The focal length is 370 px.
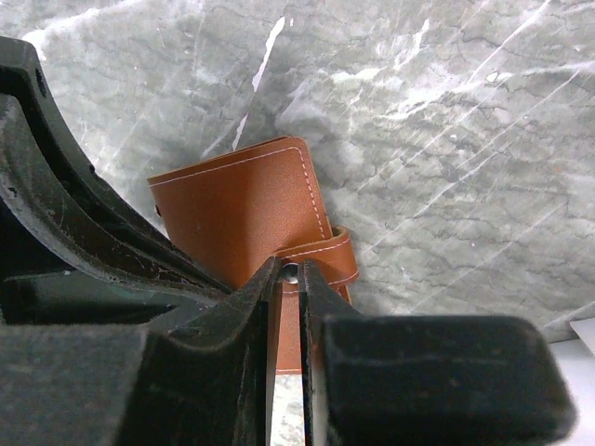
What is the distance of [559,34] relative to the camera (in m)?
0.126

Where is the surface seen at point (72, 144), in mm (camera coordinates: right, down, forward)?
(-68, -22, 106)

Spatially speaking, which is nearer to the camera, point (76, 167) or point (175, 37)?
point (76, 167)

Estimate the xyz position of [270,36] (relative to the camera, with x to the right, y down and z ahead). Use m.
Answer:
(-0.014, -0.075, 0.149)

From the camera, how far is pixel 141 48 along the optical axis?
0.163 metres

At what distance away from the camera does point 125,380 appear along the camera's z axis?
3.1cm

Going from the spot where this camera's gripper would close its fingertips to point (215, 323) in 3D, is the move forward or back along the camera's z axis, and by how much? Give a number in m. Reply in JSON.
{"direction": "back", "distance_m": 0.068}

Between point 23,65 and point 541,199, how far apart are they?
171mm

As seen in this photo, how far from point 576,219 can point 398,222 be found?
0.068m

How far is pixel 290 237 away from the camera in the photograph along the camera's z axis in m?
0.151

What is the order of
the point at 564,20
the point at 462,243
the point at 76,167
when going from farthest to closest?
the point at 462,243 → the point at 564,20 → the point at 76,167

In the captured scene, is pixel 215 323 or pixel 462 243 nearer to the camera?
pixel 215 323

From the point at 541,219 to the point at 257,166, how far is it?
11.5cm

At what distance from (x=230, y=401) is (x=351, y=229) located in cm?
11.3

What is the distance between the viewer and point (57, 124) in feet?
0.325

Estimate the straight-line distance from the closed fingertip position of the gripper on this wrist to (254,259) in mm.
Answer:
21

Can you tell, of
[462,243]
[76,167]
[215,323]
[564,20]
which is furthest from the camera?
[462,243]

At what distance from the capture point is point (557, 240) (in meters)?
0.145

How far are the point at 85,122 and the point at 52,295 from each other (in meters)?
0.112

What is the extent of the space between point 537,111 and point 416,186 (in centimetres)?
5.1

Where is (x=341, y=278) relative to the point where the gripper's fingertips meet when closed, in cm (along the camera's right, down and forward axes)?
(1.8, 0.7, 0.1)

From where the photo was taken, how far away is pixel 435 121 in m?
0.143

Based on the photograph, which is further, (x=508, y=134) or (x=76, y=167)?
(x=508, y=134)

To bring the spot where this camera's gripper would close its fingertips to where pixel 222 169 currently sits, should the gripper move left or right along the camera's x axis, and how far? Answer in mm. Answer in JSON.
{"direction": "left", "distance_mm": 30}

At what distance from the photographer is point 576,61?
0.418ft

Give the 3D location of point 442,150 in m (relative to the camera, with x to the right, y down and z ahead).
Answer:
(0.055, -0.028, 0.146)

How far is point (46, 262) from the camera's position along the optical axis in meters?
0.085
